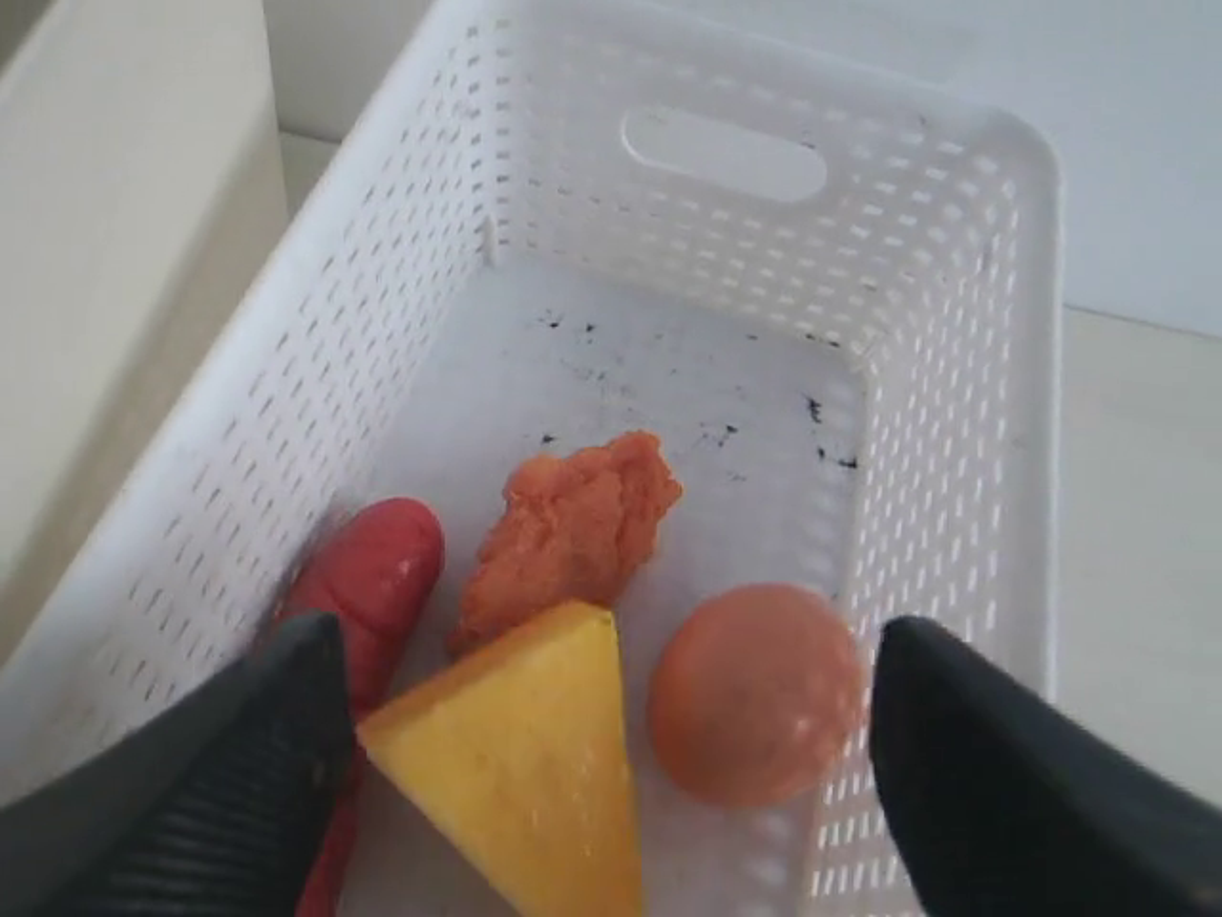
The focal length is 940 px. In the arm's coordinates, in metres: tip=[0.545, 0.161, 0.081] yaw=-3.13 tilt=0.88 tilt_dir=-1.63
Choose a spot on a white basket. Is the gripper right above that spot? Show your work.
White basket: at (917, 249)
Going straight down, the gripper lands at: (578, 765)
Error right in the image ≈ 0.085 m
Error up in the image ≈ 0.129 m
Image right, in the arm's axes = (cos(yaw), sin(yaw)) = (cos(-3.13), sin(-3.13)) = (-1.000, -0.012)
Image up, in the arm's axes = (-sin(yaw), cos(yaw)) = (0.012, -1.000)
Move = error right × image right + error up × image up = 0.085 × (-1.000, -0.012) + 0.129 × (0.012, -1.000) = (-0.083, -0.130) m
Target = tip + move = (0.545, 0.161) + (-0.083, -0.130) = (0.462, 0.031) m
Length of the move = √((-0.083)² + (-0.130)²) = 0.154 m
Lined up (within 0.02 m)? 0.154 ≥ 0.02, so no
